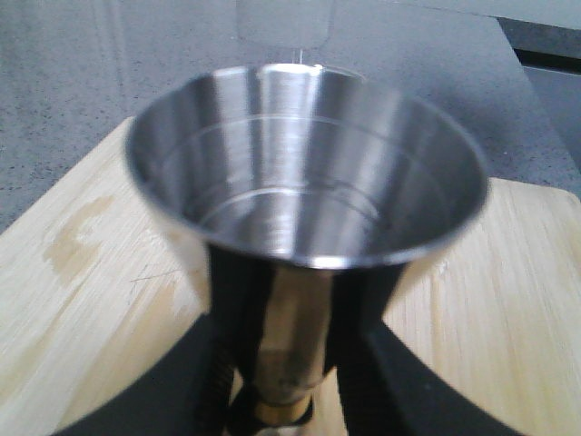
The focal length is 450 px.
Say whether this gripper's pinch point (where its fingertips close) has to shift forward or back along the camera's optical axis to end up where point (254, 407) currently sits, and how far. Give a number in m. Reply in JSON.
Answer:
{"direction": "back", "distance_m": 0.019}

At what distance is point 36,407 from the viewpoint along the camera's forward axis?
0.140 meters

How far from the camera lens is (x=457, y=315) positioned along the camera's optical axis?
0.184 m

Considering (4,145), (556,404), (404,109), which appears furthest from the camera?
(4,145)

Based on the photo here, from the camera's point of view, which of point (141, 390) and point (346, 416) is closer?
point (141, 390)

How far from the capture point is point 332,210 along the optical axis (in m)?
0.111

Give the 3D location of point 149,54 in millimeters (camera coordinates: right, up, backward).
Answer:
(-132, 135, -418)

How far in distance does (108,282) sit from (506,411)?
15.4cm

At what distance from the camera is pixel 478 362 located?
167 mm

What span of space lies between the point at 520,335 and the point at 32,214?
8.57 inches

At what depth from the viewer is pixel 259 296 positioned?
0.055 metres

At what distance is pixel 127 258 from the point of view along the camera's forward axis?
7.59 inches

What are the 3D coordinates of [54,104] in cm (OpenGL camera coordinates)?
(-17.1, 6.9, -32.8)

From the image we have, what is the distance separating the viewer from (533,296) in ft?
0.642

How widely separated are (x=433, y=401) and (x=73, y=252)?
0.552 ft

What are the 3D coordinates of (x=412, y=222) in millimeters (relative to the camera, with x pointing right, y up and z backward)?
(26, -5, -94)

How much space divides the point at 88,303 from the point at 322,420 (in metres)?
0.097

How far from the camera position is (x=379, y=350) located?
0.087 meters

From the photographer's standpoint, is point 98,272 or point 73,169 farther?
point 73,169

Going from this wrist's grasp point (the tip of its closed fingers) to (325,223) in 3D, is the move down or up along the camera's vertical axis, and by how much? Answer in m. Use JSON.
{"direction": "up", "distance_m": 0.027}

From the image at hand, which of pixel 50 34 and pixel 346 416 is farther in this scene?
pixel 50 34

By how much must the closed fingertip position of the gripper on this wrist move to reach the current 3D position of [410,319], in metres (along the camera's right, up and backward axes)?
(0.048, -0.015, -0.064)

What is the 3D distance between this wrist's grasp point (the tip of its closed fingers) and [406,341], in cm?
7.4

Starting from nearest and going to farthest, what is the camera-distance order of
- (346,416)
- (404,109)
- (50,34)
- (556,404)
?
(404,109) < (346,416) < (556,404) < (50,34)

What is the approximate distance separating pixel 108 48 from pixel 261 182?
1.240 ft

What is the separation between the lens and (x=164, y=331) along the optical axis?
0.166 m

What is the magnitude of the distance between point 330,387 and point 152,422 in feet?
0.336
